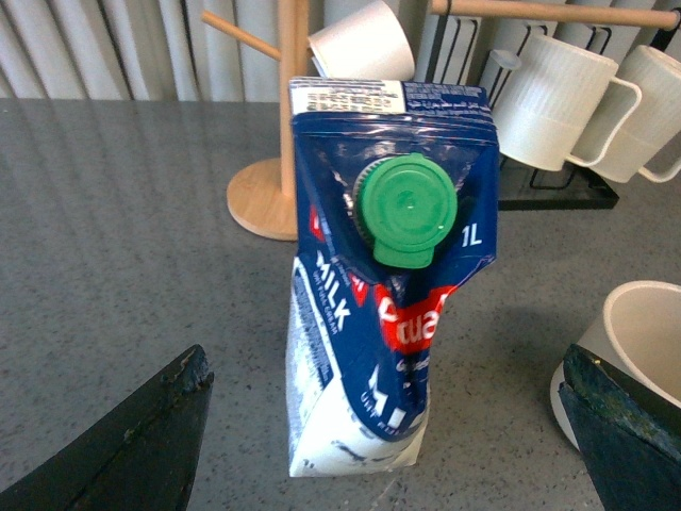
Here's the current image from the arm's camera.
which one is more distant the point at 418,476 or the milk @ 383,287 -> The point at 418,476 lies farther out.
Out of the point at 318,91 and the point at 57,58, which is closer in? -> The point at 318,91, by the look of it.
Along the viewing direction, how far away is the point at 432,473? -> About 25.1 centimeters.
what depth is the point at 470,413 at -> I'd estimate 28.1 centimeters.
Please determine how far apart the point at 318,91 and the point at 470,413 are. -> ~23.2 centimeters
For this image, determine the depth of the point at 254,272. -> Its depth is about 35.7 centimeters.
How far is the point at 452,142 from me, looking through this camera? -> I'd estimate 13.4 centimeters.
